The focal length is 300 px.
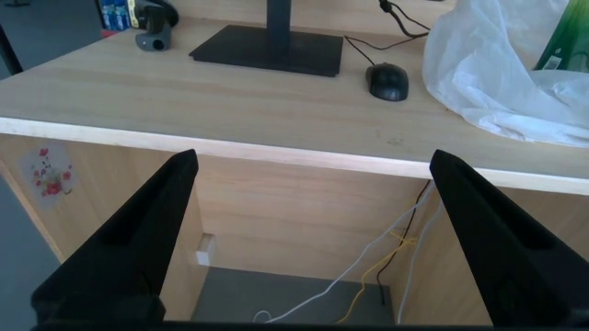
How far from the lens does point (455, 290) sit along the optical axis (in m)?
0.725

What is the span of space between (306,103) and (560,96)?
10.02 inches

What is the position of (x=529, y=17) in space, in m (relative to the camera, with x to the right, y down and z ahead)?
(0.336, -0.218, 0.425)

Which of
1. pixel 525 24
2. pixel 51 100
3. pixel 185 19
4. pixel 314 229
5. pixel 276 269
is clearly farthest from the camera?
pixel 276 269

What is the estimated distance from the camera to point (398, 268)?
40.84 inches

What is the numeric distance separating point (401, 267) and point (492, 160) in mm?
815

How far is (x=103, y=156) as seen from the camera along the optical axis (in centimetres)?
49.6

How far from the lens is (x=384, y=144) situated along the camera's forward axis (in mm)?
302

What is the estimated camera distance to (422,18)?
64.3 centimetres

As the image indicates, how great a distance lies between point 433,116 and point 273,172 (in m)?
0.568

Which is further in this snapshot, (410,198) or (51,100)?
(410,198)

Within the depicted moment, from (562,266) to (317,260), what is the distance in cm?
108.2

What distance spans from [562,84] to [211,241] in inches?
40.04

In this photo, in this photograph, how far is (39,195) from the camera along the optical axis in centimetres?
43.6

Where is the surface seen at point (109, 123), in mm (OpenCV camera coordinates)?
(-182, -48, 300)

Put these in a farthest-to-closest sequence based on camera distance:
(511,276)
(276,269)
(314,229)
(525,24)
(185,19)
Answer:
(276,269)
(314,229)
(185,19)
(525,24)
(511,276)

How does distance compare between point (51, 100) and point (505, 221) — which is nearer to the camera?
point (505, 221)

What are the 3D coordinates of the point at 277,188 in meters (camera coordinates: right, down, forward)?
(-0.045, 0.050, 0.910)

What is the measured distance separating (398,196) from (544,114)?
58.7 cm

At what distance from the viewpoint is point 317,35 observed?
0.561 meters

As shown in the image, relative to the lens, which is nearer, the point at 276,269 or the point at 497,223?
the point at 497,223

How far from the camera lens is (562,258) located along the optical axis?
0.246 ft

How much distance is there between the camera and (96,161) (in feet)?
1.576
